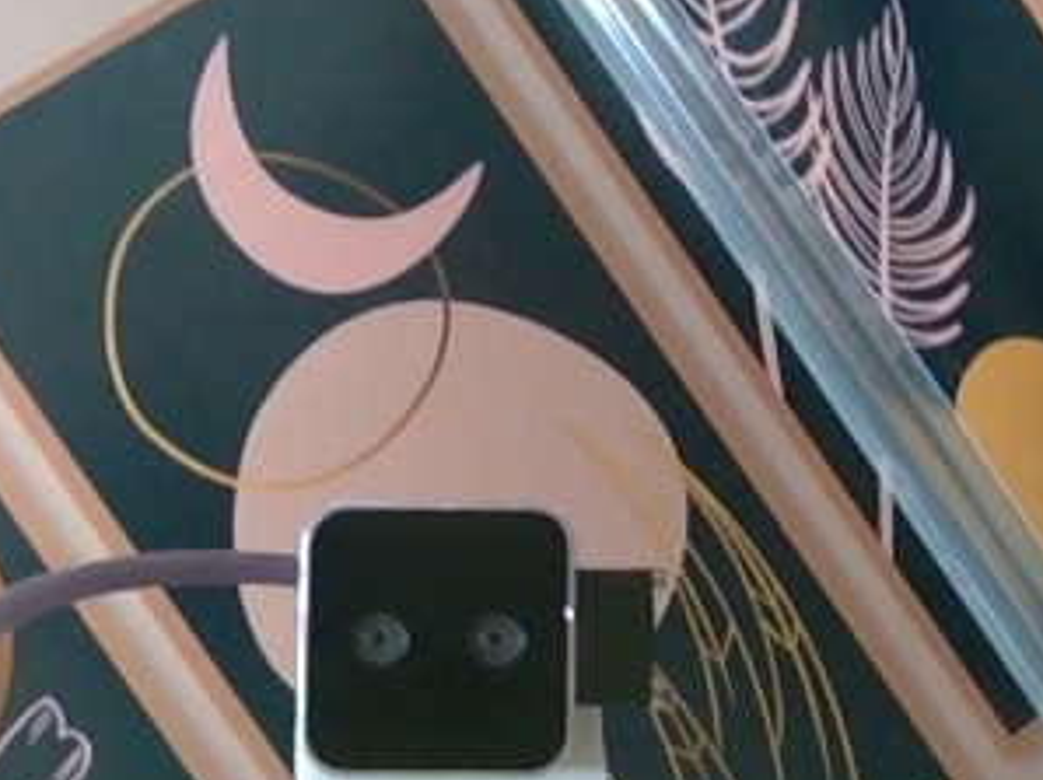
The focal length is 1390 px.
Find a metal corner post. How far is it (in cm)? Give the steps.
Pixel: (831, 320)
Edge pixels: (750, 282), (831, 228)
Apparent span = sqrt((831 - 750)^2 + (282 - 228)^2) = 97 px
Real span ≈ 5.3 cm
Depth = focal length * real span / apparent span = 1390 * 5.3 / 97 = 75.9 cm
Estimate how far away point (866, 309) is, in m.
0.779
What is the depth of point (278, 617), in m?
0.744
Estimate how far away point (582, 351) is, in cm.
78.3
